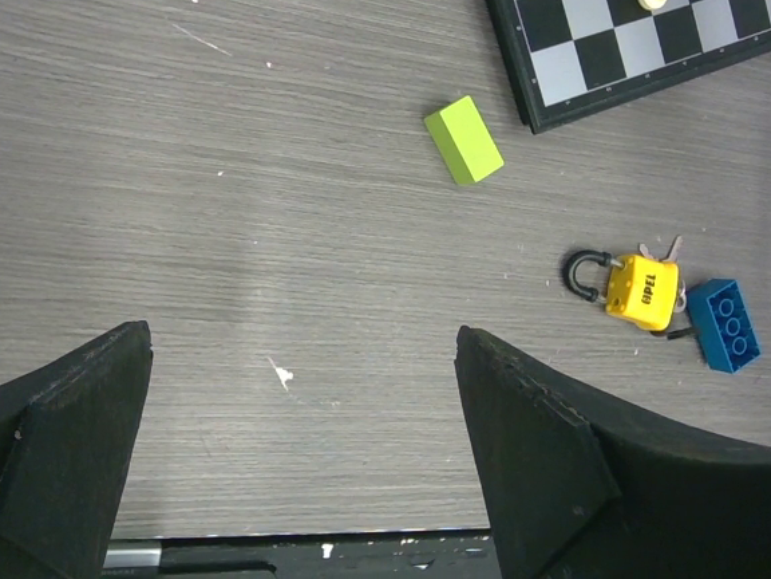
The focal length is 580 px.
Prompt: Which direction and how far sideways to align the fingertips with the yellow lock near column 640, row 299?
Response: Just about 230 mm right.

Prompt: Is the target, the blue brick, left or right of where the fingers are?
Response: From what I can see, right.

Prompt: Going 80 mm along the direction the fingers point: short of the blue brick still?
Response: yes

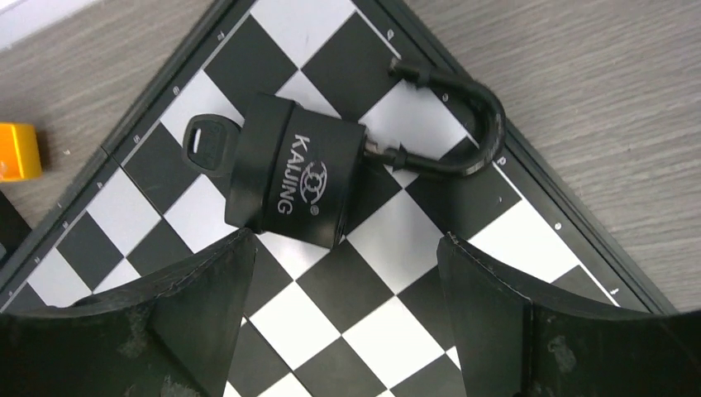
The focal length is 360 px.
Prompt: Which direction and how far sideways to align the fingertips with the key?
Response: Just about 65 mm left.

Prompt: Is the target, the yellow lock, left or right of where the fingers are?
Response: From what I can see, left.

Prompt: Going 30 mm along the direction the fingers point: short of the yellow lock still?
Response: yes

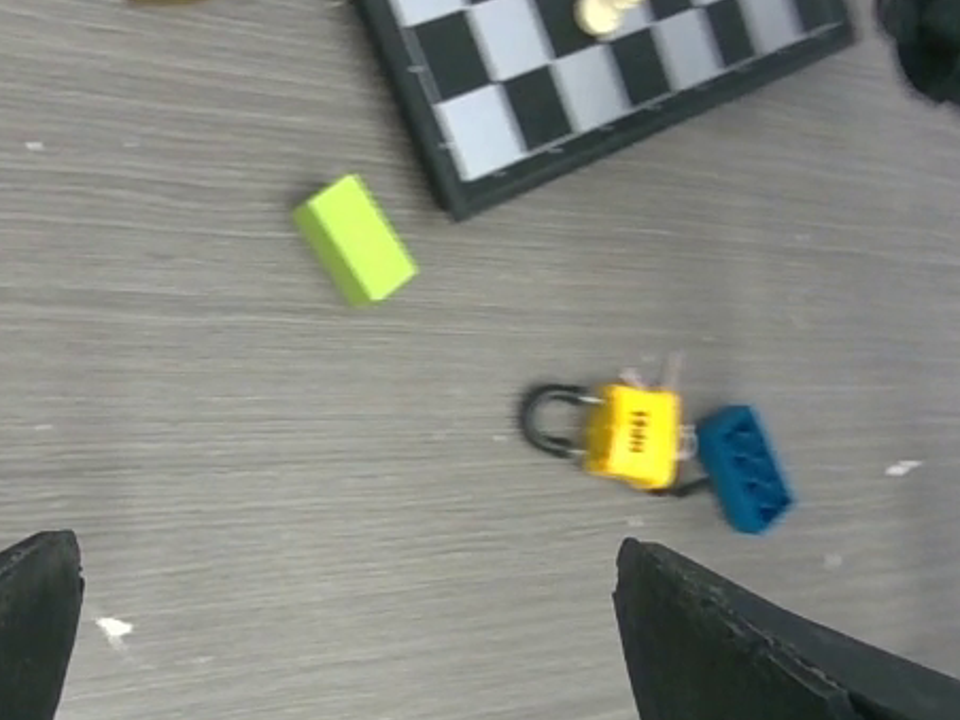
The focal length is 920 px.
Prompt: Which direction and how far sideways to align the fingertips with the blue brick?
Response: Just about 206 mm right.

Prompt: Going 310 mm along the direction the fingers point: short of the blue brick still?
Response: no

